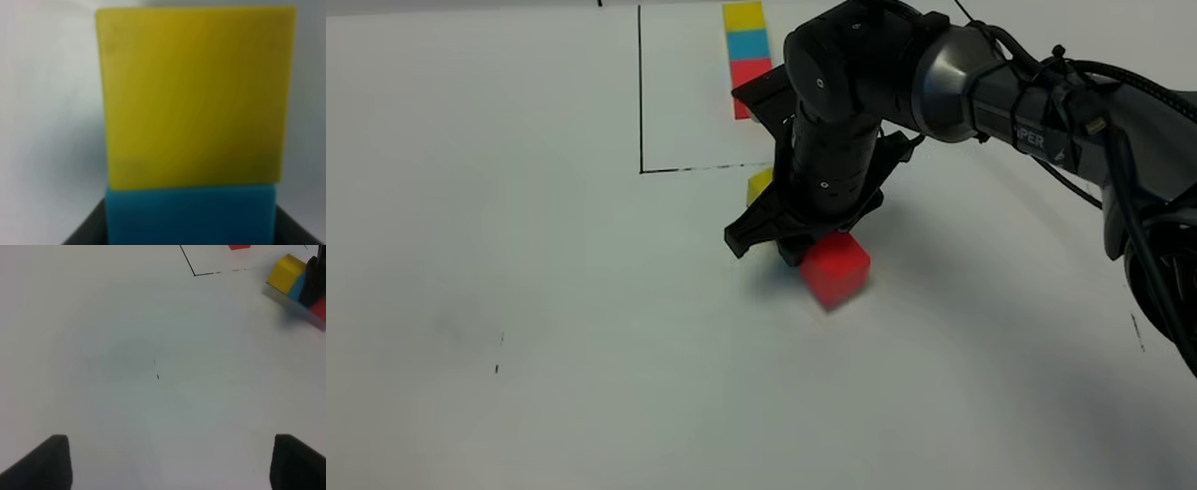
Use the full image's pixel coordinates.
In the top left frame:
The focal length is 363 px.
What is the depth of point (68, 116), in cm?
14.3
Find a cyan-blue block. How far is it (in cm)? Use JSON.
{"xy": [191, 226], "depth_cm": 9.8}
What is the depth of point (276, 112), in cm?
9.3
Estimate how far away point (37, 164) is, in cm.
14.9
